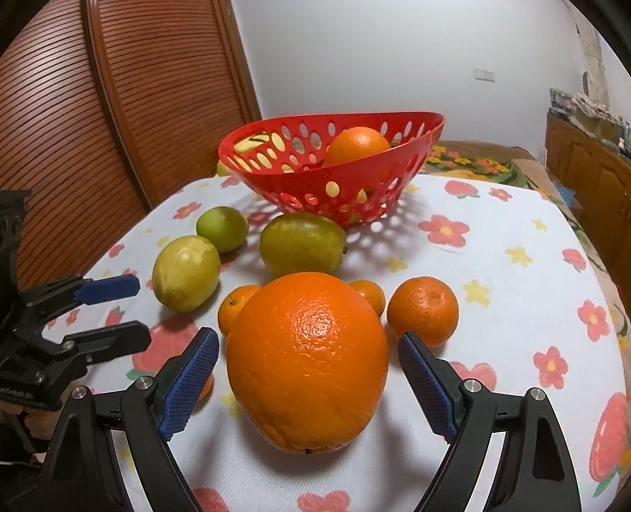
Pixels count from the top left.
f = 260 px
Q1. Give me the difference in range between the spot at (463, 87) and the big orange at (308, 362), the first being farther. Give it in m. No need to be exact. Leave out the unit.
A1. 1.28

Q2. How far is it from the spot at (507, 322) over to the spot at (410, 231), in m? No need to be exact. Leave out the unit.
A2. 0.13

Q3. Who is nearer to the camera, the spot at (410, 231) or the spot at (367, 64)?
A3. spot at (410, 231)

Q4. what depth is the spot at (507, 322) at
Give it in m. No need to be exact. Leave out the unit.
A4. 0.14

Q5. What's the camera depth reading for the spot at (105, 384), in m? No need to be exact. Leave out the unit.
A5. 0.15

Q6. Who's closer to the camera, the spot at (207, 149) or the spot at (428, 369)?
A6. spot at (428, 369)

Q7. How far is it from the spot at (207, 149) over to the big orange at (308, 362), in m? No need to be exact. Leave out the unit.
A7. 1.10

